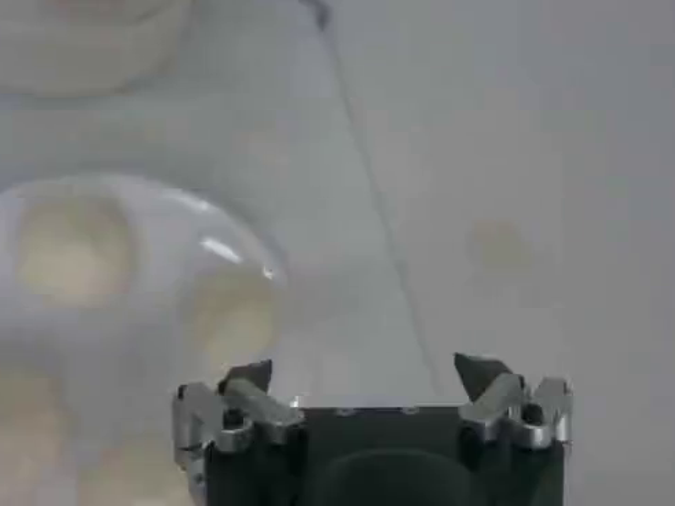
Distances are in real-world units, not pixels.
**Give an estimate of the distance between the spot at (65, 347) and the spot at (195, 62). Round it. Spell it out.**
thirty-one centimetres

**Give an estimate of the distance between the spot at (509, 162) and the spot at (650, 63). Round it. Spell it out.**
thirteen centimetres

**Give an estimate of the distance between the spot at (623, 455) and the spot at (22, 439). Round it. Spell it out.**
forty-six centimetres

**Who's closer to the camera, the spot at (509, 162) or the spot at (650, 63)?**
the spot at (650, 63)

